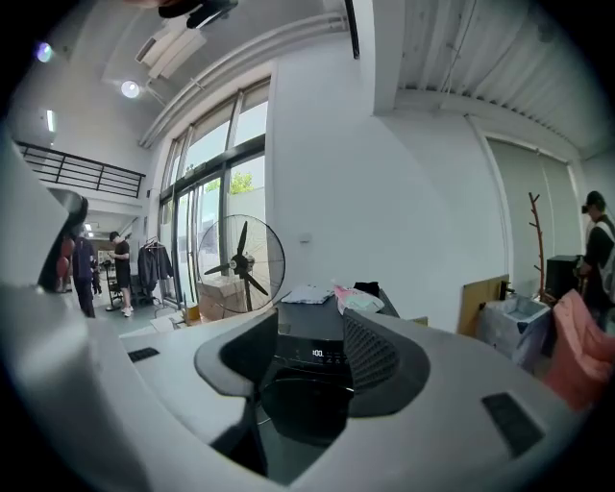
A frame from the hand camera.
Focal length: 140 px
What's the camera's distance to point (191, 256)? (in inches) 91.4 in.
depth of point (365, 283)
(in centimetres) 96.4 cm.
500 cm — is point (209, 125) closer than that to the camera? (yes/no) Yes.
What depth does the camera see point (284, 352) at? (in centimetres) 46.9 cm.
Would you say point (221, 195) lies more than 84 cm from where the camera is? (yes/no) Yes.
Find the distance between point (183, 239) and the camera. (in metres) 2.489 m.
